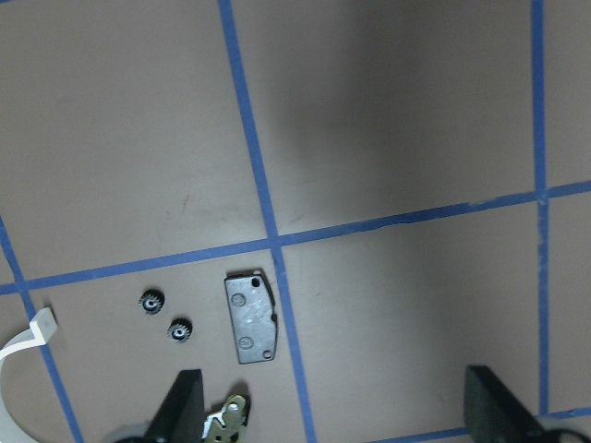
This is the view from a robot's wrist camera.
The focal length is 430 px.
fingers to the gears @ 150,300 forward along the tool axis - 9.2 in
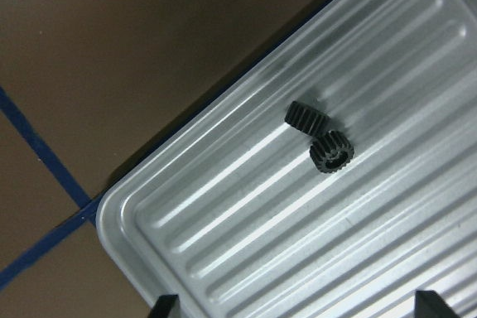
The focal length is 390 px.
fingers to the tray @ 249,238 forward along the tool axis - 2.8 in
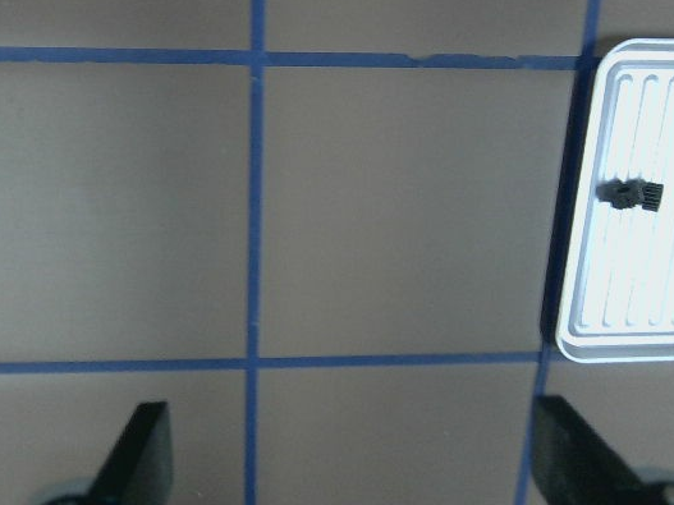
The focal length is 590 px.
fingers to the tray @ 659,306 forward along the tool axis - 12.8 in
